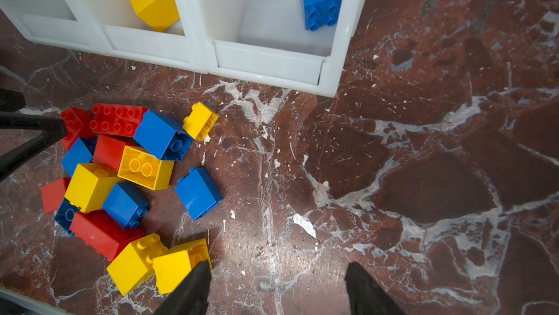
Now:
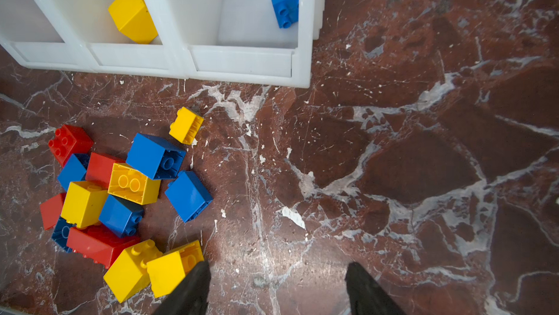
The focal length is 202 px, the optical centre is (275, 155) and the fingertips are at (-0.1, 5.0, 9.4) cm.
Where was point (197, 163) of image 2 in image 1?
[209, 160]
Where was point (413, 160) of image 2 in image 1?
[431, 181]
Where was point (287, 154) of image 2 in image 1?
[303, 161]
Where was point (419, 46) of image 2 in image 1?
[449, 65]
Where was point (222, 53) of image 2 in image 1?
[249, 52]
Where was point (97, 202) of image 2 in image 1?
[104, 188]
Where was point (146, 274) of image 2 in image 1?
[151, 269]
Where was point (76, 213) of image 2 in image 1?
[81, 197]
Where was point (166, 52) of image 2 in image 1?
[187, 45]
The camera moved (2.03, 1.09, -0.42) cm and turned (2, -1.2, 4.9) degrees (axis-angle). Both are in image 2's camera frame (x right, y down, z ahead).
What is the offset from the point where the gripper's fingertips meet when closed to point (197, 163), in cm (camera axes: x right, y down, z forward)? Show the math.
Same point in image 1: (209, 160)
Lens distortion: small
Without the rotation = (209, 160) rotated by (-2, 1.2, -4.9) degrees = (214, 172)
Disparity in x = 214 - 197 = 17 px
Pixels from centre = 214 - 275 = -61 px
Depth = (focal length * move right - pixels from centre * move ahead) / disparity = (202 * 2.03 - (-61) * (-0.42)) / 17 = (410.06 - 25.62) / 17 = 384.44 / 17 = 22.6 cm
Right of the camera = (x - centre x) * depth / focal length = (197 - 275) * 22.6 / 202 = -8.7 cm
Down from the camera = (y - centre y) * depth / focal length = (163 - 155) * 22.6 / 202 = 0.9 cm
From the fingertips = (right, down, depth) - fingertips = (-8.7, 0.9, 22.6) - (-0.1, 5.0, 9.4) = (-8.6, -4.1, 13.2) cm
Between the fingers? no
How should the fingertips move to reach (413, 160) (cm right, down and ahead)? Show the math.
Same point in image 1: (431, 181)
Lens distortion: small
Without the rotation = (431, 181) rotated by (-2, 1.2, -4.9) degrees = (441, 175)
Disparity in x = 441 - 413 = 28 px
Pixels from centre = 441 - 275 = 166 px
Depth = (focal length * move right - pixels from centre * move ahead) / disparity = (202 * 2.03 - 166 * (-0.42)) / 28 = (410.06 - (-69.72)) / 28 = 479.78 / 28 = 17.1 cm
Right of the camera = (x - centre x) * depth / focal length = (413 - 275) * 17.1 / 202 = 11.7 cm
Down from the camera = (y - centre y) * depth / focal length = (160 - 155) * 17.1 / 202 = 0.4 cm
From the fingertips = (right, down, depth) - fingertips = (11.7, 0.4, 17.1) - (-0.1, 5.0, 9.4) = (11.8, -4.6, 7.7) cm
Between the fingers? no
